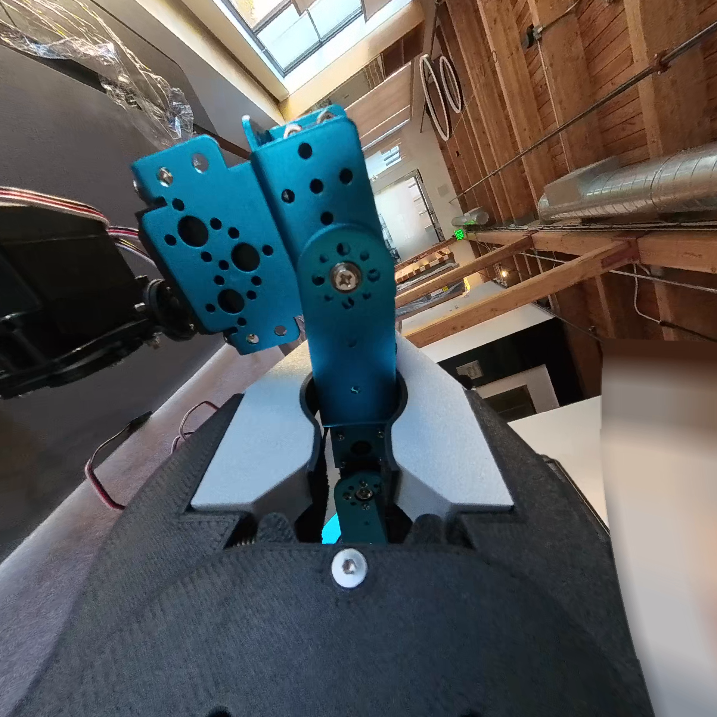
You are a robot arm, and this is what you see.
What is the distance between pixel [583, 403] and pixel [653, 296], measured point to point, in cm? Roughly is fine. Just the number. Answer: 134
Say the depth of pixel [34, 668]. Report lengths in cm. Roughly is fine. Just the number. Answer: 12
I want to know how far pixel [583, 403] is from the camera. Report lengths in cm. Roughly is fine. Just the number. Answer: 319
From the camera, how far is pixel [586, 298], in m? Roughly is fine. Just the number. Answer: 4.92
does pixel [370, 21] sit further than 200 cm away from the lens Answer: yes
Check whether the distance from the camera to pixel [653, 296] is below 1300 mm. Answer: no
